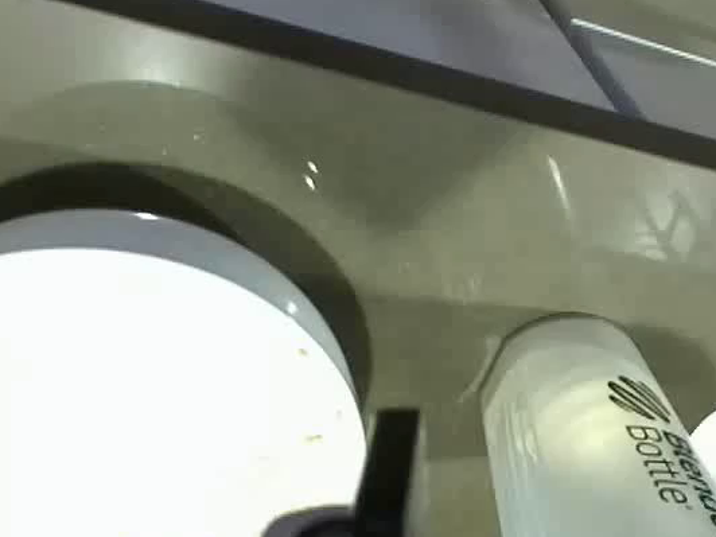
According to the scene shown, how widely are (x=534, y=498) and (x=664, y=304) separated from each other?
0.118 metres

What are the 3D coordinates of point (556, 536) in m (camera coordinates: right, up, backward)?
(0.062, -0.085, -0.301)

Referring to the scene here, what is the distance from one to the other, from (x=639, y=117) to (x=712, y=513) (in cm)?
19.1

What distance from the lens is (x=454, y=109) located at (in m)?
0.354

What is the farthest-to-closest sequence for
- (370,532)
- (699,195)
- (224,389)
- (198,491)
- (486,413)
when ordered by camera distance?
(486,413)
(699,195)
(198,491)
(224,389)
(370,532)

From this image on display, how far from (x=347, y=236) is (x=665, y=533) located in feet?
0.534

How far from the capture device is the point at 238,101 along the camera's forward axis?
1.145 ft

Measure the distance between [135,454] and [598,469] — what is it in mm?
151

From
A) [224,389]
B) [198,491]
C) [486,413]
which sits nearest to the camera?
[224,389]

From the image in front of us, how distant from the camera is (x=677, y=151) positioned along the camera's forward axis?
1.228ft

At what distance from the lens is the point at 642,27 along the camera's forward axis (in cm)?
61.9

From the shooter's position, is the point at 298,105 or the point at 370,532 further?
the point at 298,105

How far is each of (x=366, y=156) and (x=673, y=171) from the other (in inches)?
4.61

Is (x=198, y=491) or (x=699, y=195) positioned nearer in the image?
(x=198, y=491)

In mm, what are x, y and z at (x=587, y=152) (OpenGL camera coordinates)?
(85, 43, -364)

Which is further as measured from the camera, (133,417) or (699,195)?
(699,195)

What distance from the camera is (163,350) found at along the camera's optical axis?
31.5cm

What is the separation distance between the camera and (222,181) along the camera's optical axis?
363 mm

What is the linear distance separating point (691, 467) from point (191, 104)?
0.677 ft

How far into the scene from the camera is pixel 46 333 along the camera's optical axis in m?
0.309

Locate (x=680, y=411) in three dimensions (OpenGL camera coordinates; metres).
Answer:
(0.145, -0.064, -0.426)

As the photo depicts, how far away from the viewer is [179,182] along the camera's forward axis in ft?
1.188

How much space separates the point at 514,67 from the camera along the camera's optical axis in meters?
0.427
